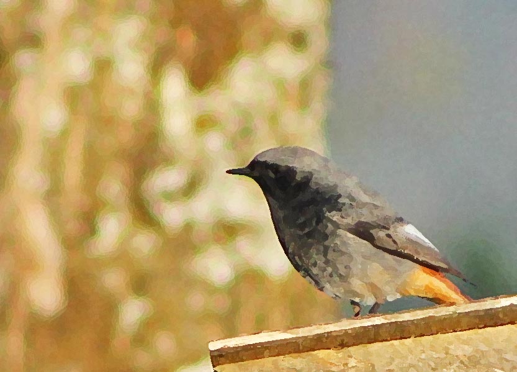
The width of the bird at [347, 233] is 5.6 cm.
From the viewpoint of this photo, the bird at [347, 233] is 36.8 cm away.
